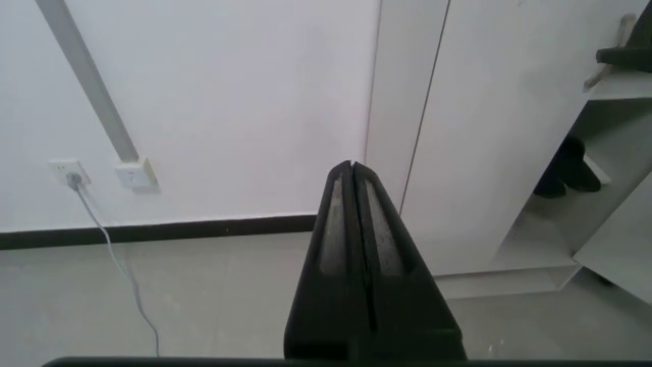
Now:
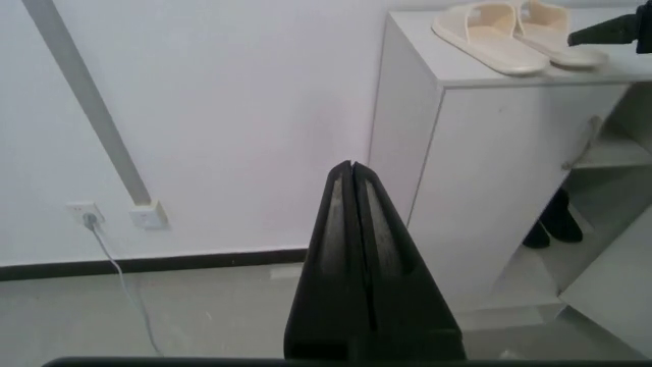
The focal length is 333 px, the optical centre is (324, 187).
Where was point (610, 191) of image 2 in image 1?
[631, 133]
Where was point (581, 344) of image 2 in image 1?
[597, 312]
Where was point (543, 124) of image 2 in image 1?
[564, 25]
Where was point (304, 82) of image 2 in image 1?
[298, 16]
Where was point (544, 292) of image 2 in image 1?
[556, 252]
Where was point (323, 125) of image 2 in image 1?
[320, 69]
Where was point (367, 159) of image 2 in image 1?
[367, 110]
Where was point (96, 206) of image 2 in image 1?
[80, 164]
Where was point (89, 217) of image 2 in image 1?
[73, 177]
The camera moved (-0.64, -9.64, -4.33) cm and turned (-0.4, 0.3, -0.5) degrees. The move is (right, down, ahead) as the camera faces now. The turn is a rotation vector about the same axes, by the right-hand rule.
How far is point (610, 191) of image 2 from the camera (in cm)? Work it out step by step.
Same point in image 1: (631, 133)
Lens distortion: small
Corrected for the turn = (631, 133) rotated by (0.4, -0.3, 0.5) degrees = (629, 134)
Shift in y = 134 - 191 = -57 px
Pixels from centre = 134 - 187 = -53 px
Depth = (focal length · move down - pixels from centre · move ahead) / shift = (333 · (-9.64) - (-53) · (-4.33)) / (-57) = (-3210.12 - 229.49) / (-57) = -3439.61 / (-57) = 60.3 cm
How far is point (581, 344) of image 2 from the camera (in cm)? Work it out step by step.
Same point in image 1: (597, 312)
Lens distortion: small
Corrected for the turn = (597, 312) rotated by (0.4, -0.3, 0.5) degrees = (592, 311)
Shift in y = 311 - 344 = -33 px
Pixels from centre = 311 - 187 = 124 px
Depth = (focal length · move down - pixels from centre · move ahead) / shift = (333 · (-9.64) - 124 · (-4.33)) / (-33) = (-3210.12 - (-536.92)) / (-33) = -2673.2 / (-33) = 81.0 cm
